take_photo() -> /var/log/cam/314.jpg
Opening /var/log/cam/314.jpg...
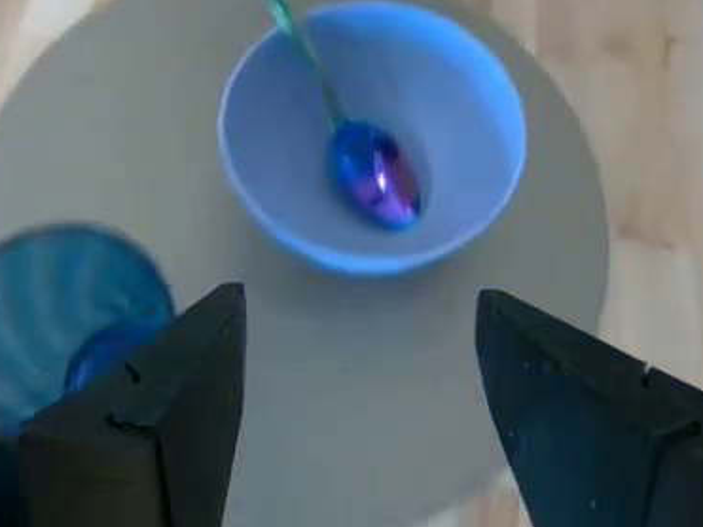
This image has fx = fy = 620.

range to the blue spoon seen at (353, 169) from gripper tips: 23.2 cm
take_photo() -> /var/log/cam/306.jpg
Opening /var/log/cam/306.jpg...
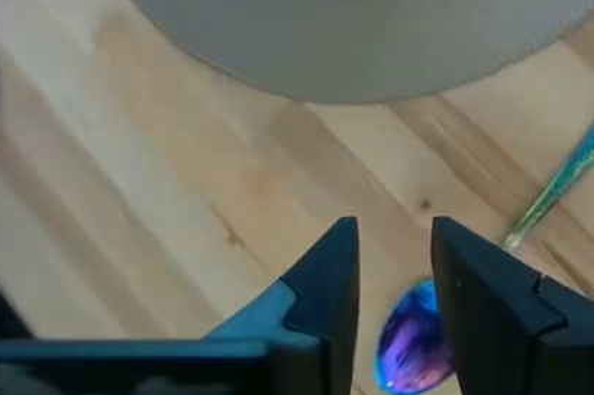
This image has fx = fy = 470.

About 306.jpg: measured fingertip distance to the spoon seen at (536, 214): 13.8 cm
